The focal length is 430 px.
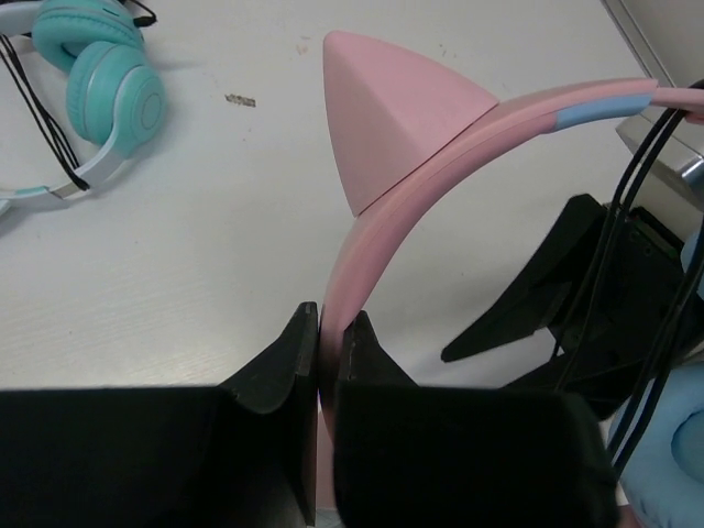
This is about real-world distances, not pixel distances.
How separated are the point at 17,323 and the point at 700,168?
445 millimetres

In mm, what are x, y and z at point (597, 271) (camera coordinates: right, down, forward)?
(126, 2, 220)

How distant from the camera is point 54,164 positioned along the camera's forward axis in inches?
15.01

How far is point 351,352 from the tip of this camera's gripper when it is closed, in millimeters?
51

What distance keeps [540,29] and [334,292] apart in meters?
0.622

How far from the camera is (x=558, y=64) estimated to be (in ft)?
1.854

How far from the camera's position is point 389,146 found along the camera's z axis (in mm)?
106

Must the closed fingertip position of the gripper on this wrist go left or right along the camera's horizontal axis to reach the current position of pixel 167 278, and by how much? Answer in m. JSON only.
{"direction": "left", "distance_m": 0.156}

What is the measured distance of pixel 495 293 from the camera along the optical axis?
0.445 metres

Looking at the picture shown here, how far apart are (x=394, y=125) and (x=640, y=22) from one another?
0.791 meters

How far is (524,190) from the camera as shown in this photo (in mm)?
492

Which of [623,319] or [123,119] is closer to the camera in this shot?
[623,319]

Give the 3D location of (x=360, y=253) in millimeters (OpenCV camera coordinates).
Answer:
(2, -4, 113)

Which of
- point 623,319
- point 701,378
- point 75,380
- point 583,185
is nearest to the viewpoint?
point 701,378

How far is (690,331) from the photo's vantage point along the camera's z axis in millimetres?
176

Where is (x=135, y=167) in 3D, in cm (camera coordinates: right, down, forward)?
(-20.2, -9.3, 40.0)

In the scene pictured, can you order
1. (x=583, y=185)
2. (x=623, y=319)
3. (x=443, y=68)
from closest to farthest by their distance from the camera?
1. (x=443, y=68)
2. (x=623, y=319)
3. (x=583, y=185)

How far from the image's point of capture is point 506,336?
10.53 inches

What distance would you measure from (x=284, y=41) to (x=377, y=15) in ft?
0.414

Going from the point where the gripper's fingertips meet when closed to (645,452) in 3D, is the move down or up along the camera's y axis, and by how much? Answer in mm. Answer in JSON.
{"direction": "down", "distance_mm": 50}

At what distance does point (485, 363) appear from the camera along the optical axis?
42.0 cm

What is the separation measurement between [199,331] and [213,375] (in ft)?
0.130

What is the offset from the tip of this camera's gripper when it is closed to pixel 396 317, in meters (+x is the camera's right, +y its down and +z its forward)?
(0.049, 0.030, 0.264)

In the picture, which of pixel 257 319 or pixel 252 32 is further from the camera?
pixel 252 32

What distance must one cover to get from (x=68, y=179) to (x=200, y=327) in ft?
0.532

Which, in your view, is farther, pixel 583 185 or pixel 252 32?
pixel 583 185

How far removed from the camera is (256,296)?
391 mm
